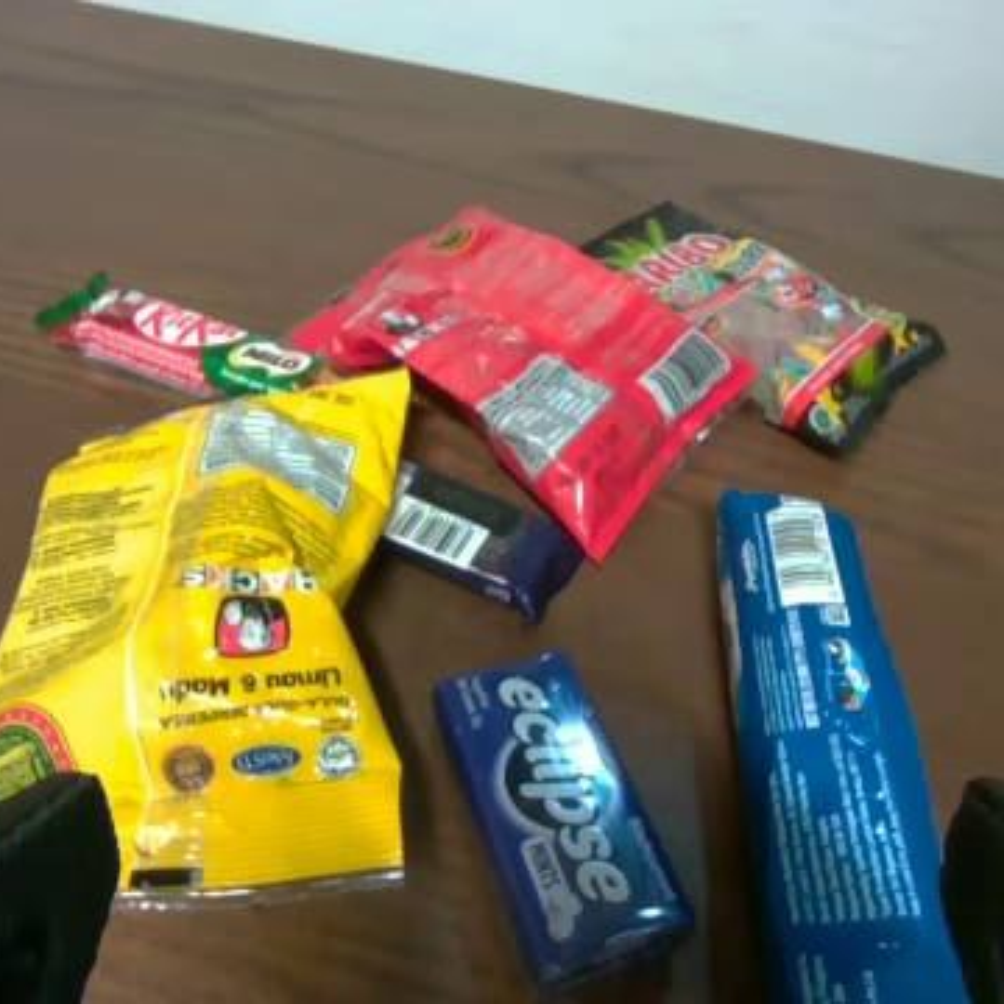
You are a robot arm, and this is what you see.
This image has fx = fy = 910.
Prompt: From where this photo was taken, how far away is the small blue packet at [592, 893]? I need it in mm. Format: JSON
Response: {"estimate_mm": 204}

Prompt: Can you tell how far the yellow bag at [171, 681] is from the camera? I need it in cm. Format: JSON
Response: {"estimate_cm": 20.3}

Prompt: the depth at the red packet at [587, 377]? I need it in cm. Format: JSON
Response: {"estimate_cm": 31.3}

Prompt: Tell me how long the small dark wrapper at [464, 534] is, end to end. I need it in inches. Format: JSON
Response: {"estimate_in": 2.3}

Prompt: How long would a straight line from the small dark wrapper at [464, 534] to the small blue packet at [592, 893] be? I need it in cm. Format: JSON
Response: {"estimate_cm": 11.5}

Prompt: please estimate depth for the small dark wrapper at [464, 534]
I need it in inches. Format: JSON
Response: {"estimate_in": 11.0}

